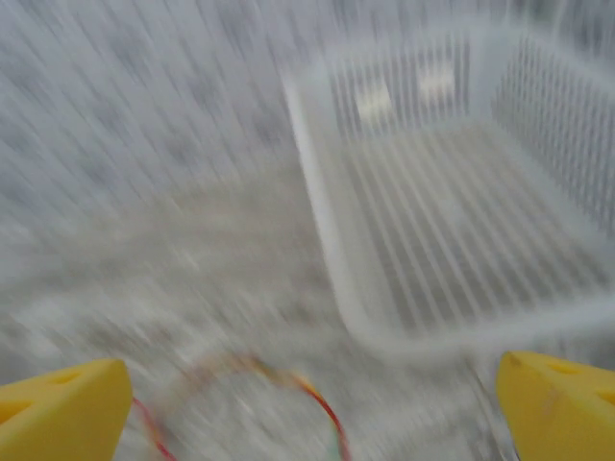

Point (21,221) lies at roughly 0.493 m from the camera.
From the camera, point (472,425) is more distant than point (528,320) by 0.063 m.
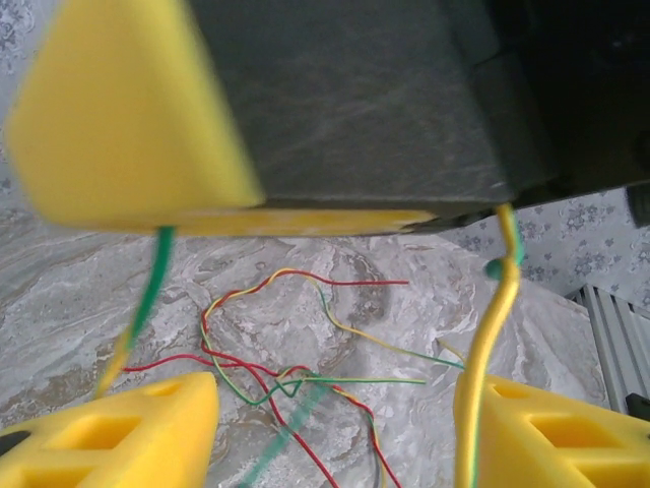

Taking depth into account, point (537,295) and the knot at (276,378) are 0.421 m apart.
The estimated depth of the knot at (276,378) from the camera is 0.361 m.
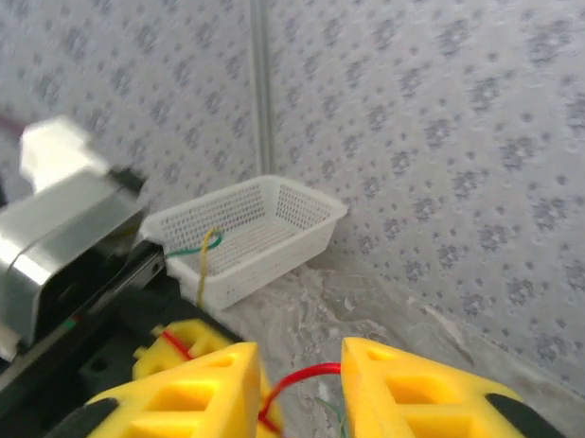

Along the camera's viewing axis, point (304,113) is 0.773 m out.
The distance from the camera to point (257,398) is 0.080 m.
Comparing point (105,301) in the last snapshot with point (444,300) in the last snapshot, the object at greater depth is point (444,300) in the last snapshot.
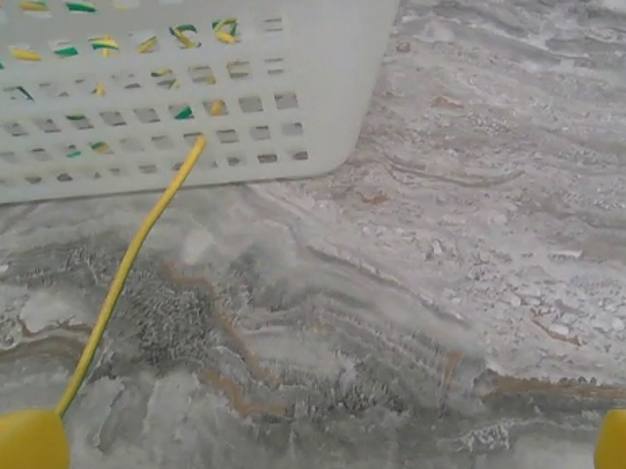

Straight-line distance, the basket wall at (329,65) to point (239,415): 0.099 m.
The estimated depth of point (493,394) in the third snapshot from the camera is 0.063 m.
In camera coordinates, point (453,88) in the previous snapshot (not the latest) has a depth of 0.507 m.
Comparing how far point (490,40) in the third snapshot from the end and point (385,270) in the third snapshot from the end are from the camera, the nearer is point (490,40) in the third snapshot from the end.
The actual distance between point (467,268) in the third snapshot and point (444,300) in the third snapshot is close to 0.087 m.
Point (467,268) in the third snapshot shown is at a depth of 0.584 m.
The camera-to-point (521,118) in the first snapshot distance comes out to 0.400 m.
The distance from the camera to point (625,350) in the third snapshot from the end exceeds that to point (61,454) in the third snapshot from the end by 0.488 m.
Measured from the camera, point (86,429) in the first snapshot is 0.078 m away.
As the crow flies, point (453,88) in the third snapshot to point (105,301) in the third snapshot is 0.512 m.
